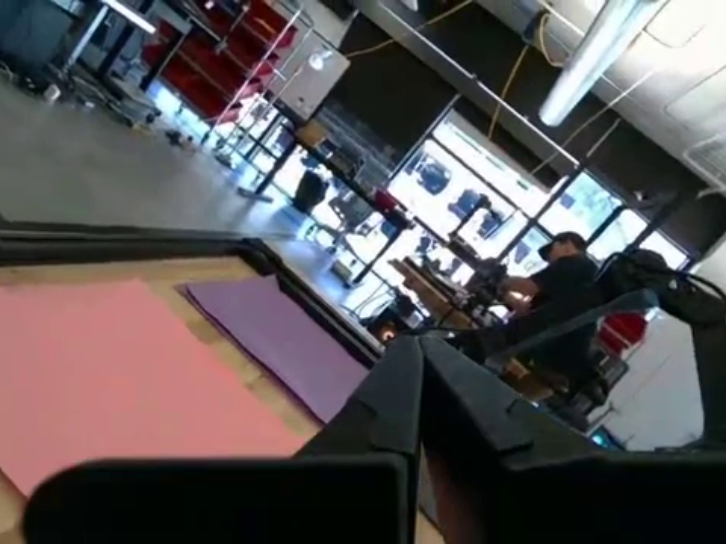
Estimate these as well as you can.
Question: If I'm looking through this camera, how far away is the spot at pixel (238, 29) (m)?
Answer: 4.61 metres

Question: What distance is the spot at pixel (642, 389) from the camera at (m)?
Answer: 3.65 metres

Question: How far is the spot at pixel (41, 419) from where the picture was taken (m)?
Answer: 0.31 metres

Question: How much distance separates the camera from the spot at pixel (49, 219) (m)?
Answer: 2.20 metres

